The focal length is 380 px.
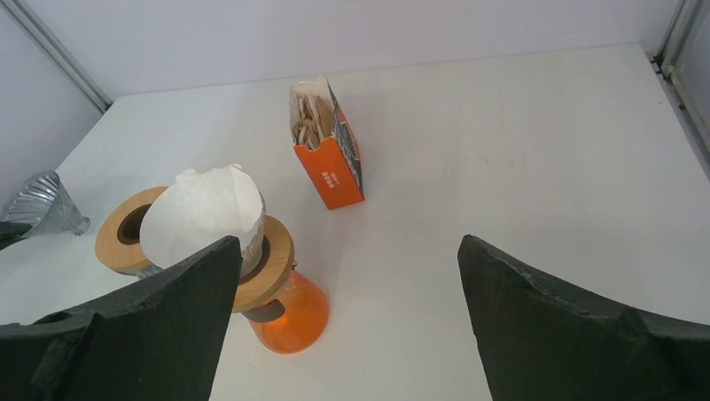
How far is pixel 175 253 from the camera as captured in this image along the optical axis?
11.47 inches

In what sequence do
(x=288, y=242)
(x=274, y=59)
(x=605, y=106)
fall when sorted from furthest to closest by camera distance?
(x=274, y=59) → (x=605, y=106) → (x=288, y=242)

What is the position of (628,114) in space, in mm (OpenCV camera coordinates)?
(383, -121, 532)

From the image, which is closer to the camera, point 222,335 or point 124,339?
point 124,339

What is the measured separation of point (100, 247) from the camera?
0.454 metres

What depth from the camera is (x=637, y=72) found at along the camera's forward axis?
1.901 ft

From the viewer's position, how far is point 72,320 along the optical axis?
70 millimetres

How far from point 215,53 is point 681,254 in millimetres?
827

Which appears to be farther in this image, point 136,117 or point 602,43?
point 136,117

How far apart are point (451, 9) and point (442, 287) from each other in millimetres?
468

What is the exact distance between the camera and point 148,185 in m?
0.683

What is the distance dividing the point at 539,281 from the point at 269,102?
2.395 ft

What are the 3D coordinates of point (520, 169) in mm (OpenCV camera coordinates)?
(224, -42, 516)

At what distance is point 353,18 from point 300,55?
0.447ft

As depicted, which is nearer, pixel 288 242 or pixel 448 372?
pixel 288 242

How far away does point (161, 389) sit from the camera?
86mm

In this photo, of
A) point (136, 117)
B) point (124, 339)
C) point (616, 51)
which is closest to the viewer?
point (124, 339)

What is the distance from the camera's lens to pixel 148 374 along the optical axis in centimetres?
8.0

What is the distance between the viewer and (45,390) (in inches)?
2.17

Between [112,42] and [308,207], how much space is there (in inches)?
24.72

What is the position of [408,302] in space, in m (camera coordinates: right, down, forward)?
(0.060, 0.116, 0.436)

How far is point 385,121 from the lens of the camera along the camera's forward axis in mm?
640

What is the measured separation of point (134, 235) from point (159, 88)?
558 millimetres
